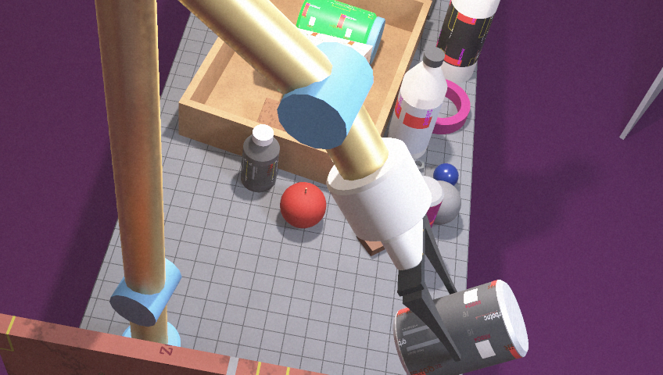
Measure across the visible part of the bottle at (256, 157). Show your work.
True size ≈ 5.1 cm
Edges: (242, 156), (277, 160)
Size in pixels = √((277 − 242)² + (160 − 156)²) = 35 px
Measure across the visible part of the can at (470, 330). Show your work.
True size ≈ 12.3 cm
Edges: (397, 352), (521, 315)
Size in pixels = √((521 − 397)² + (352 − 315)²) = 129 px
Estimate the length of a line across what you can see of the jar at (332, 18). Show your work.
True size ≈ 14.2 cm
Edges: (303, 4), (379, 42)
Size in pixels = √((379 − 303)² + (42 − 4)²) = 85 px
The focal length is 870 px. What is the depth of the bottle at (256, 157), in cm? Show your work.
Distance from the camera = focal length × true size / size in pixels = 870 × 5.1 / 35 = 126.8 cm
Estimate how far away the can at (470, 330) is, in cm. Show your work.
Distance from the camera = focal length × true size / size in pixels = 870 × 12.3 / 129 = 83.0 cm
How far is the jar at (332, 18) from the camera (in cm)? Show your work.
Distance from the camera = focal length × true size / size in pixels = 870 × 14.2 / 85 = 145.3 cm
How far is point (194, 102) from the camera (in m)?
1.305
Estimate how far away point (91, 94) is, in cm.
236.6
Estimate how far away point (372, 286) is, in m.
1.243
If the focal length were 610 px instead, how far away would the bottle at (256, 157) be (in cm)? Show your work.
Distance from the camera = focal length × true size / size in pixels = 610 × 5.1 / 35 = 88.9 cm
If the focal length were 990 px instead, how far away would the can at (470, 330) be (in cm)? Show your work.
Distance from the camera = focal length × true size / size in pixels = 990 × 12.3 / 129 = 94.4 cm
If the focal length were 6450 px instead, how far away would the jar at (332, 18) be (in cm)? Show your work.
Distance from the camera = focal length × true size / size in pixels = 6450 × 14.2 / 85 = 1077.5 cm
